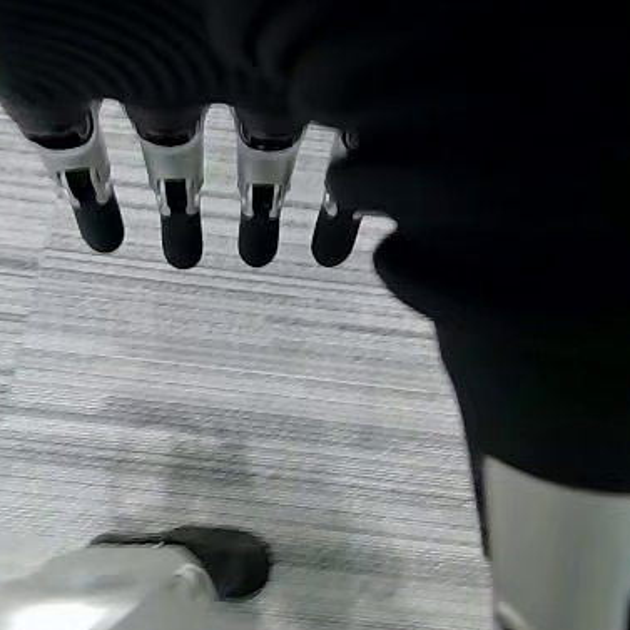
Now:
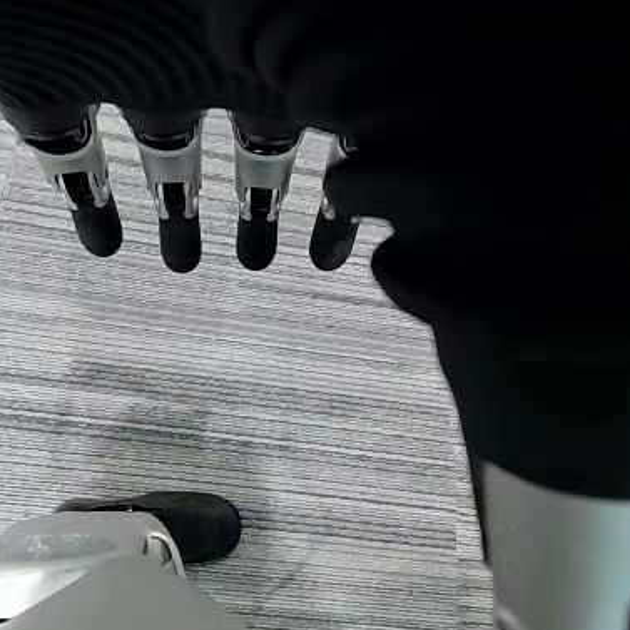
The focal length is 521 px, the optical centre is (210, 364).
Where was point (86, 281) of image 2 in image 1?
[120, 321]
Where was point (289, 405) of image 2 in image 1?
[319, 437]
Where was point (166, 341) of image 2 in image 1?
[196, 376]
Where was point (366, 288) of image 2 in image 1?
[393, 317]
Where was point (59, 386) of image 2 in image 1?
[95, 421]
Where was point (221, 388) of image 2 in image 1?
[250, 421]
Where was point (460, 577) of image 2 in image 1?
hidden
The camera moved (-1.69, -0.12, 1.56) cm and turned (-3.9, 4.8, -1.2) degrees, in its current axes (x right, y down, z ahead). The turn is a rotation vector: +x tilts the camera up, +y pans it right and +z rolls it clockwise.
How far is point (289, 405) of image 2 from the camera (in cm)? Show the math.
In image 1: (319, 437)
Lens distortion: small
Corrected for the turn = (319, 437) rotated by (3.9, -4.8, 1.2) degrees = (272, 402)
Disparity in x = 272 - 289 = -17 px
Pixels from centre = 272 - 210 = 62 px
Depth = (focal length × move right - pixels from centre × move ahead) / disparity = (521 × (-1.69) - 62 × 1.56) / (-17) = (-880.49 - 96.72) / (-17) = -977.21 / (-17) = 57.5 cm
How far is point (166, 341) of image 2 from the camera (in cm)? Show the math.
In image 1: (196, 376)
Lens distortion: small
Corrected for the turn = (196, 376) rotated by (3.9, -4.8, 1.2) degrees = (152, 340)
Disparity in x = 152 - 166 = -14 px
Pixels from centre = 152 - 210 = -58 px
Depth = (focal length × move right - pixels from centre × move ahead) / disparity = (521 × (-1.69) - (-58) × 1.56) / (-14) = (-880.49 - (-90.48)) / (-14) = -790.01 / (-14) = 56.4 cm
